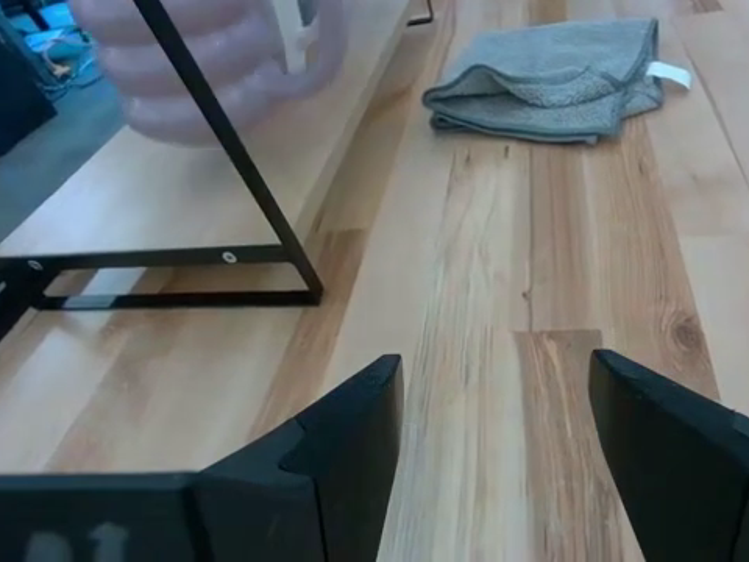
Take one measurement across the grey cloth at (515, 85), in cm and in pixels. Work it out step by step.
Physical size ≈ 16.8 cm
Opposite edges: (426, 91), (656, 78)
Size in the image = √((656 − 426)² + (91 − 78)²) = 230 px
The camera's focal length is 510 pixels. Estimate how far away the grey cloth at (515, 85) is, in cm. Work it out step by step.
Distance from the camera = focal length × physical size / size in the image = 510 × 16.8 / 230 = 37.3 cm
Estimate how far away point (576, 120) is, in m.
0.342
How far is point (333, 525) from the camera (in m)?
0.063
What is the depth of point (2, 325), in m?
0.316
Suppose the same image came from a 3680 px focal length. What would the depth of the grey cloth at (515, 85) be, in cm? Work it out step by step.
Distance from the camera = focal length × physical size / size in the image = 3680 × 16.8 / 230 = 268.8 cm
